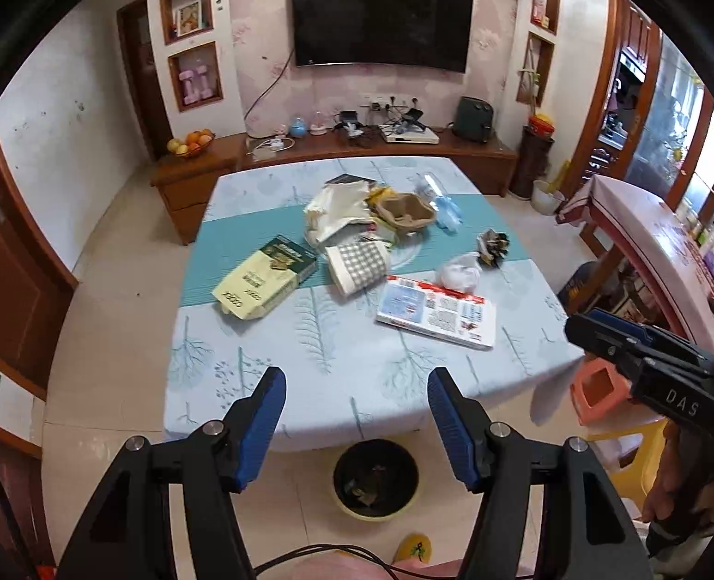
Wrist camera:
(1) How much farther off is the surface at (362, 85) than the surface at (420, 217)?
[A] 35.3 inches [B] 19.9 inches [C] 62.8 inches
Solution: [A]
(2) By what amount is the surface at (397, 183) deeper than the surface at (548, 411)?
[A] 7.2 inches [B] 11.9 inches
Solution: [A]
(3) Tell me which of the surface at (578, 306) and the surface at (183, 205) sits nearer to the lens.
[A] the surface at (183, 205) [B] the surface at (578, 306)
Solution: [B]
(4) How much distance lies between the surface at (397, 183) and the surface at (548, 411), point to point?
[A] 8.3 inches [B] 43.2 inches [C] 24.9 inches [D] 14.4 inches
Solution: [C]
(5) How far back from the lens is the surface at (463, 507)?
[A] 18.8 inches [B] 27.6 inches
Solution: [B]
